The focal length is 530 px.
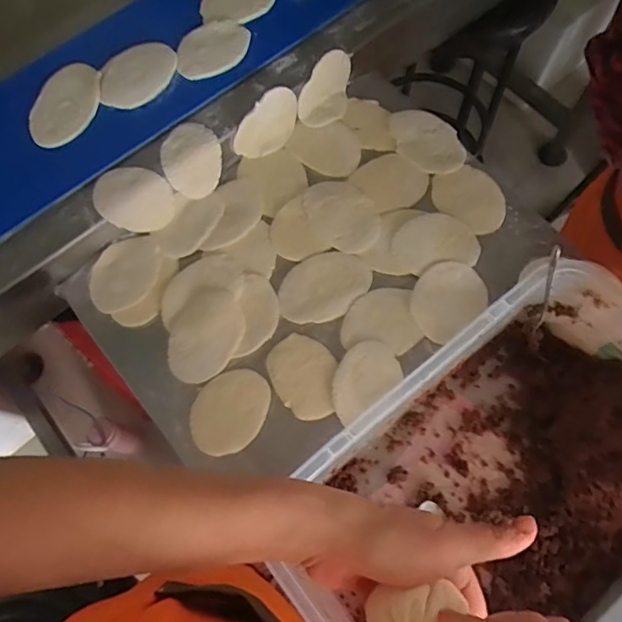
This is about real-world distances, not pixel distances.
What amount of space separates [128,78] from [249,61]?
0.475ft

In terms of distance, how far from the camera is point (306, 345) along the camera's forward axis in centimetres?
58.4

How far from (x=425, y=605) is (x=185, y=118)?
0.547m

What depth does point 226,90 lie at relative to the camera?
2.078 ft

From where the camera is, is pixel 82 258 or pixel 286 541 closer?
pixel 286 541

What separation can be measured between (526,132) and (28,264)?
1313 mm

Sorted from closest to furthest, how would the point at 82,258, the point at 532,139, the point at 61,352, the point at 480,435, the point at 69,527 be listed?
the point at 69,527 < the point at 480,435 < the point at 82,258 < the point at 61,352 < the point at 532,139

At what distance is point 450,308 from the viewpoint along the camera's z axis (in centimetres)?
59.2

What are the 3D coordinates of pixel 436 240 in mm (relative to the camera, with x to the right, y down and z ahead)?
(142, -80, 606)

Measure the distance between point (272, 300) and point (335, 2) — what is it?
1.262ft

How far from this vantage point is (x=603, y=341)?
0.512m

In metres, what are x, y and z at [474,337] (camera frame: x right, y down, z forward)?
(0.142, 0.023, 0.465)

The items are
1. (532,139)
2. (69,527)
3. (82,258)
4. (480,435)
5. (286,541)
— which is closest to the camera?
(69,527)

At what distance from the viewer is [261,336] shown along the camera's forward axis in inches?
23.10

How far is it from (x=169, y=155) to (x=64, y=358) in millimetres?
812

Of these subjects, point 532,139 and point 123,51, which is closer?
point 123,51

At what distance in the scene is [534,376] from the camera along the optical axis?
55.1cm

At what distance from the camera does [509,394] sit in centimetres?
56.0

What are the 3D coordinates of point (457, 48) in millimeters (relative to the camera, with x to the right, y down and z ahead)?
(237, -423, 861)

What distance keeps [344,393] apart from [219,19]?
468 mm

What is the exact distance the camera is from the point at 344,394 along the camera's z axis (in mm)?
567

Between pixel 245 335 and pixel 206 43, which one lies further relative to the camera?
pixel 206 43

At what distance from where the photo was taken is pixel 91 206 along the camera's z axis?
0.585 m
